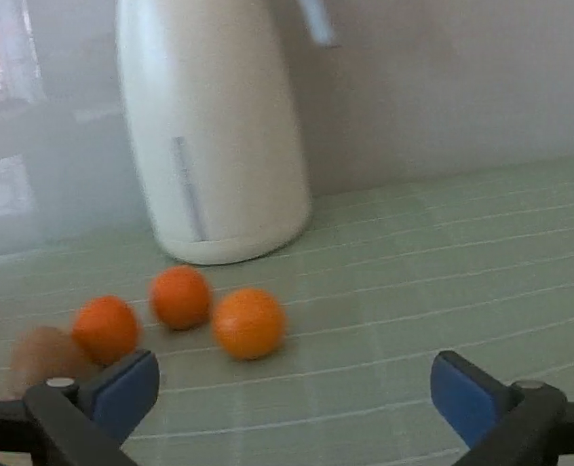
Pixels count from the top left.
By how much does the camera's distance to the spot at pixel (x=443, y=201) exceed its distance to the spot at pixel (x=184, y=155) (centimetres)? 7.2 centimetres
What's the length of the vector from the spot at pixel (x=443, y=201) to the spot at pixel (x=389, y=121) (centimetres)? 10.1 centimetres
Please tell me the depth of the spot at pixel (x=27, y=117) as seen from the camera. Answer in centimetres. 46.8 centimetres
